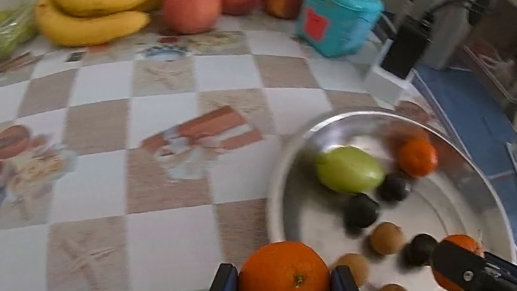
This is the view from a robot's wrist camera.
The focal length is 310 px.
Operator: Which would be more likely to stick out past the edges of a small coaster if placed on it, the brown round fruit seen at (387, 239) or the teal box seen at (337, 17)?
Robot: the teal box
Operator: Which half of the photo, left or right, would you crop off to keep the teal box seen at (337, 17)?
Robot: left
Operator: If a cursor that belongs on the brown round fruit seen at (387, 239) sat on the orange seen at (284, 280) instead, which way would it be off, right or left?
Robot: left
Operator: If both were identical tools, which would look larger to this wrist camera, the orange seen at (284, 280) or the brown round fruit seen at (387, 239)?
Robot: the orange
Operator: Swinging the camera to the left, is the teal box seen at (337, 17) lost from view earlier or later than the middle of the current shot?
Robot: earlier
